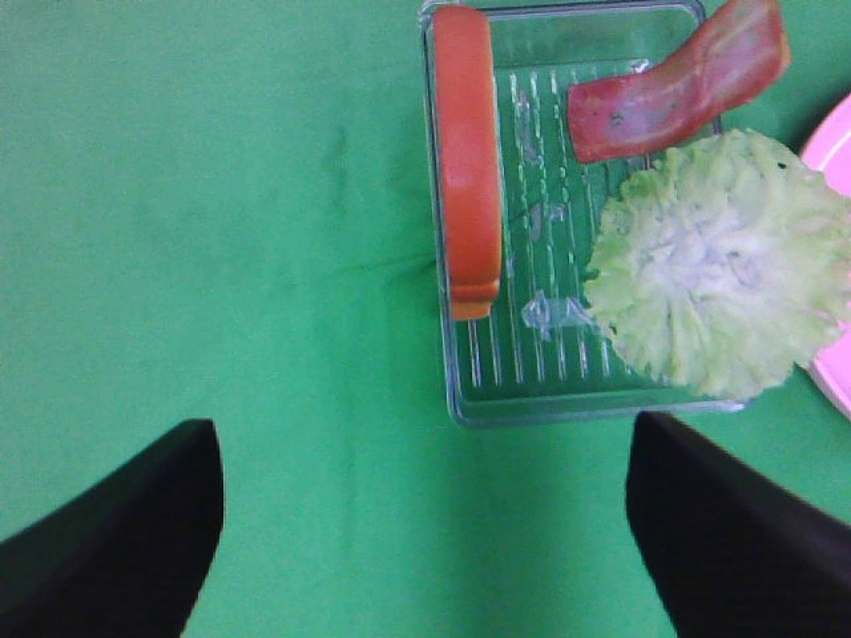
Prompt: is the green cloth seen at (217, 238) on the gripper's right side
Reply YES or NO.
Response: NO

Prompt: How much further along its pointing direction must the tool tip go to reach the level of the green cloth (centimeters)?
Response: about 22.5 cm

